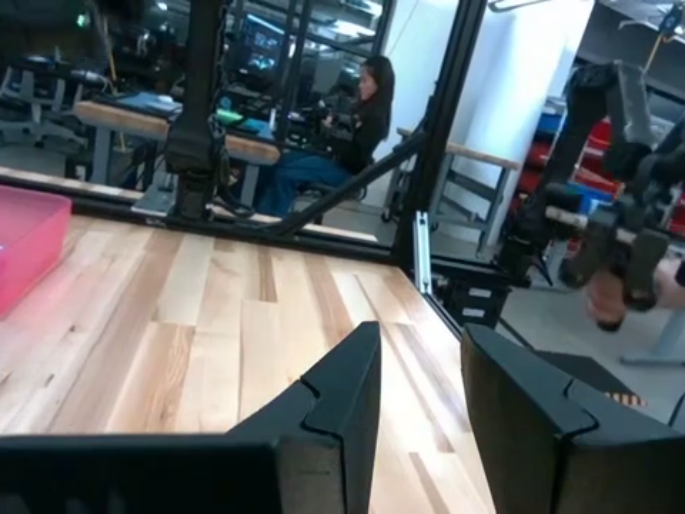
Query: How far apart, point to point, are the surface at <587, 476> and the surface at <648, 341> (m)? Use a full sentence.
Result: The straight-line distance between the surface at <587, 476> and the surface at <648, 341> is 4.0 m.
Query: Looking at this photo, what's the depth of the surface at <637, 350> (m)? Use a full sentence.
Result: The camera sees the surface at <637, 350> at a depth of 3.0 m.
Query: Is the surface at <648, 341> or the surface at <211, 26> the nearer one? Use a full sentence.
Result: From the camera's viewpoint, the closer of the surface at <648, 341> and the surface at <211, 26> is the surface at <211, 26>.
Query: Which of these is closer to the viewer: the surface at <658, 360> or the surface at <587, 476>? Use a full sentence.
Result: Between the surface at <658, 360> and the surface at <587, 476>, the one closer to the camera is the surface at <587, 476>.
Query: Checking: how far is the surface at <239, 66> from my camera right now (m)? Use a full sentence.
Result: The surface at <239, 66> sits 3.1 m from the camera.
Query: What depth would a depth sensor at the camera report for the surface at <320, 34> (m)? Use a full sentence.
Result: In this image, the depth of the surface at <320, 34> is roughly 3.7 m.
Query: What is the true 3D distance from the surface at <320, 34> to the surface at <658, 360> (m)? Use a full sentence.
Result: The estimated distance from the surface at <658, 360> to the surface at <320, 34> is 3.4 m.
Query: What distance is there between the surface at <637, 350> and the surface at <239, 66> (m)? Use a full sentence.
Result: A straight line from the surface at <637, 350> to the surface at <239, 66> would be 3.3 m long.
